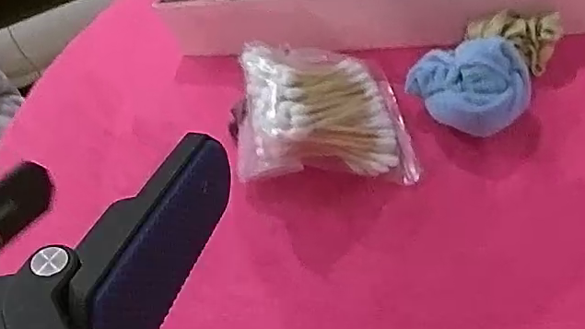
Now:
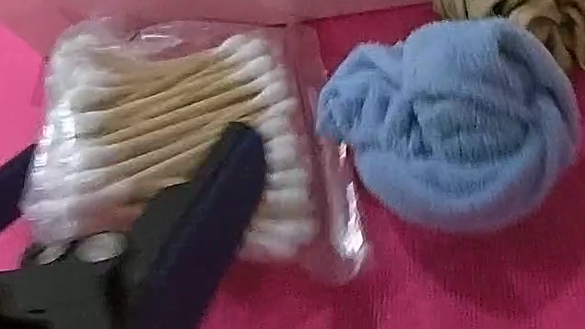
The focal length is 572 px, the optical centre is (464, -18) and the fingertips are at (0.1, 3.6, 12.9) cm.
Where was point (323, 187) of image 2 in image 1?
[401, 138]
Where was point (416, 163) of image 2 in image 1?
[460, 93]
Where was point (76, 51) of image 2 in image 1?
[264, 54]
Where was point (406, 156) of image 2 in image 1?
[456, 91]
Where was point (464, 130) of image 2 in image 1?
[483, 79]
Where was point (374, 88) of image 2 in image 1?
[440, 66]
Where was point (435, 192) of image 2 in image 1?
[468, 104]
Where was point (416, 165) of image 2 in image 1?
[460, 94]
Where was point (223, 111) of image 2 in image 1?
[351, 97]
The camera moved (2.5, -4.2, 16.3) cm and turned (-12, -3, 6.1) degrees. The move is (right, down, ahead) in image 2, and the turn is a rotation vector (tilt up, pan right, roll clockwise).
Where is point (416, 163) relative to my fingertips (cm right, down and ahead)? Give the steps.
Same point in image 1: (460, 93)
Lens distortion: small
Without the rotation = (460, 93) rotated by (12, 3, -6.1) degrees = (495, -30)
Parallax in y = -30 - 163 = -193 px
Pixels from centre = -30 - (-18) = -12 px
Depth = (focal length × move down - pixels from centre × move ahead) / parallax = (572 × (-4.2) - (-12) × 16.3) / (-193) = (-2402.4 - (-195.6)) / (-193) = -2206.8 / (-193) = 11.4 cm
Right of the camera ≈ -1.0 cm
Down from the camera ≈ 3.8 cm
From the fingertips = (right, down, depth) - fingertips = (-1.0, 3.8, 11.4) - (0.1, 3.6, 12.9) = (-1.1, 0.2, -1.5) cm
Between the fingers? yes
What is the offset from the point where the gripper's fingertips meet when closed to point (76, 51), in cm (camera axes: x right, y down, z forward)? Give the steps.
Same point in image 1: (264, 54)
Lens distortion: too large to triangulate
Estimated depth ≈ 13.8 cm
Right of the camera ≈ -11.3 cm
Down from the camera ≈ 2.0 cm
From the fingertips = (right, down, depth) - fingertips = (-11.3, 2.0, 13.8) - (0.1, 3.6, 12.9) = (-11.4, -1.6, 0.9) cm
Between the fingers? no
